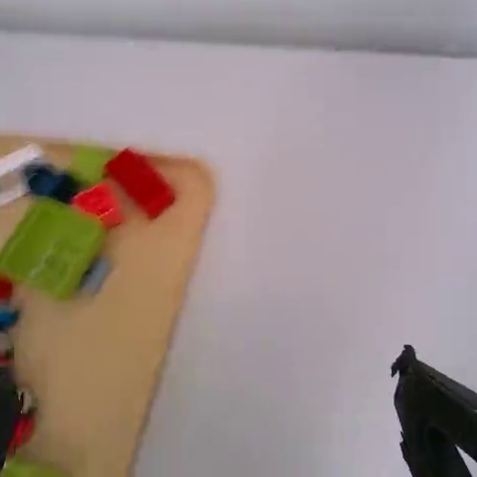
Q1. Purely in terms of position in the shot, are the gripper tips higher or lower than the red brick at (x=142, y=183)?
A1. In the shot, the gripper tips appear lower than the red brick at (x=142, y=183).

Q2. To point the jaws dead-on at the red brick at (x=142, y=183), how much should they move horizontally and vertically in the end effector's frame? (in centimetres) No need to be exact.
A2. It's 5 cm to the left and 3 cm down in the gripper's frame.

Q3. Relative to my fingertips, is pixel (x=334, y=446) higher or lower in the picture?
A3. In the picture, pixel (x=334, y=446) appears lower than the fingertips.

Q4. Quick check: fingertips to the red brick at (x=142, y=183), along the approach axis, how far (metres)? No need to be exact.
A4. 0.25 m in the pointing direction.

